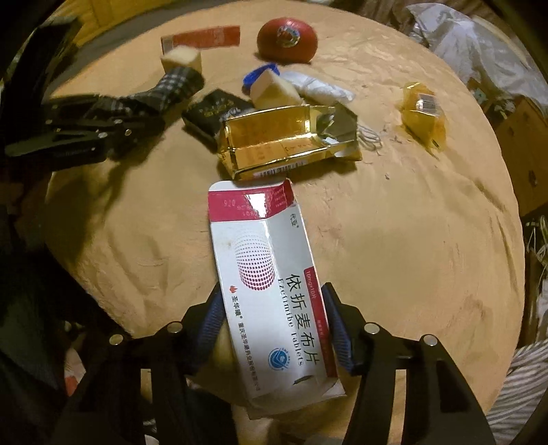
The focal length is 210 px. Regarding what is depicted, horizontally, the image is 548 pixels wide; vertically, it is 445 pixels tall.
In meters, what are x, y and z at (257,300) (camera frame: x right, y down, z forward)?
(-0.009, 0.034, 0.101)

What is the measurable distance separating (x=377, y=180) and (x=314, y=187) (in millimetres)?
63

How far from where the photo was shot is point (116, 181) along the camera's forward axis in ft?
0.519

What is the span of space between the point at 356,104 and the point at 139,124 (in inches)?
9.42

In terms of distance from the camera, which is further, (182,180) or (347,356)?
(182,180)

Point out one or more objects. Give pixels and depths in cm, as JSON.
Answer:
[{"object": "gold foil pack", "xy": [291, 141], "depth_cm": 14.3}]

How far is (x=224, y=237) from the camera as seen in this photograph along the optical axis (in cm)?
11.2

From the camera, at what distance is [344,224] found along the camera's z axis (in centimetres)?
15.4

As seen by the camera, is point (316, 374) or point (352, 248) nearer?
point (316, 374)

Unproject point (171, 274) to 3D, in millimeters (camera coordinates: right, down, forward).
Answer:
(-76, 31, 139)

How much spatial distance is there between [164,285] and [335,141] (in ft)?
0.549

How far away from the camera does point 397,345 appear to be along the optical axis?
2.66 inches

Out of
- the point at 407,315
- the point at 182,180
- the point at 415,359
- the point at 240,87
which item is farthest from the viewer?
the point at 240,87

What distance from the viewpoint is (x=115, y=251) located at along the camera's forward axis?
0.461ft

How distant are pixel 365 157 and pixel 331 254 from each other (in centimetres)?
10.5

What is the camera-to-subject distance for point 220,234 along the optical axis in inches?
4.41

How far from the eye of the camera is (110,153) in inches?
4.82

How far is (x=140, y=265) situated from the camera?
5.46 inches
